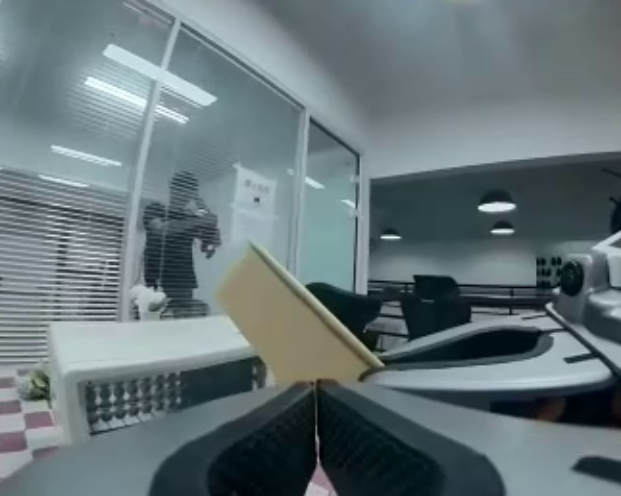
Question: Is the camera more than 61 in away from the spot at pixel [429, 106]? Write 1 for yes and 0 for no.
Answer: 1

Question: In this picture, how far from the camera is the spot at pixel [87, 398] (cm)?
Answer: 28.8 cm

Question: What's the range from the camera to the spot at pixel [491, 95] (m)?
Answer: 2.107 m

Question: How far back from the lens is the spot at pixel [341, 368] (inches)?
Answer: 5.5 in

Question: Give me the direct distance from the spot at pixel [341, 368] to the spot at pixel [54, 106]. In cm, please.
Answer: 128.7 cm

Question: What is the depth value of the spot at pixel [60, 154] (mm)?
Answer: 827 mm

